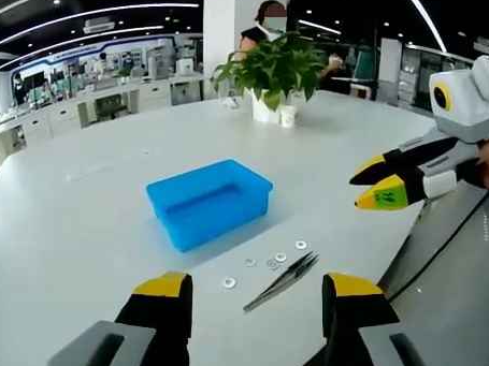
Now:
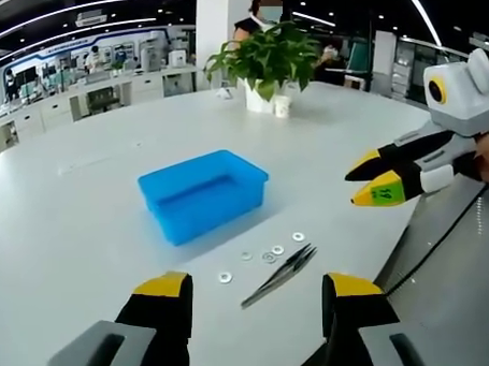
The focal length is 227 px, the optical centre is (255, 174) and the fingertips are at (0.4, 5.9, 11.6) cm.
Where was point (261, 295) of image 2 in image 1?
[264, 300]
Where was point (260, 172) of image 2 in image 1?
[265, 182]
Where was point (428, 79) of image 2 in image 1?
[433, 86]
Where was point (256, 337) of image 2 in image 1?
[257, 340]
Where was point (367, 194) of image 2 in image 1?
[370, 197]
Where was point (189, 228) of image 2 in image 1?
[196, 235]
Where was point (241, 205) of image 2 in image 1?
[246, 213]
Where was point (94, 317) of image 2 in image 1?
[96, 318]
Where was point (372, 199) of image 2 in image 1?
[375, 202]
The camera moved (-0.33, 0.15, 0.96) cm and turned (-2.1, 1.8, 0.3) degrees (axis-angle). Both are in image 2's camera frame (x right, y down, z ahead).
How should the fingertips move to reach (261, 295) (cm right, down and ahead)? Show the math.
Same point in image 1: (264, 300)
Lens distortion: too large to triangulate
Estimated depth: about 21.7 cm
Right of the camera: about 0.6 cm
Down from the camera: about 12.8 cm
Offset = (right, down, depth) - fingertips = (0.6, 12.8, 21.7) - (0.4, 5.9, 11.6) = (0.2, 6.9, 10.1) cm
Between the fingers? no
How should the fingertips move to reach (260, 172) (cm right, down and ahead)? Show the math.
Same point in image 1: (265, 182)
Lens distortion: small
With the camera's turn undone = (265, 182) rotated by (2.1, -1.8, -0.3) degrees = (258, 174)
Shift in x = 258 - 260 = -2 px, too small to triangulate
Estimated depth: about 33.6 cm
Right of the camera = (x - centre x) * depth / focal length = (260 - 255) * 33.6 / 227 = 0.7 cm
Down from the camera = (y - centre y) * depth / focal length = (172 - 174) * 33.6 / 227 = -0.3 cm
Offset = (right, down, depth) - fingertips = (0.7, -0.3, 33.6) - (0.4, 5.9, 11.6) = (0.3, -6.2, 22.0) cm
Between the fingers? no
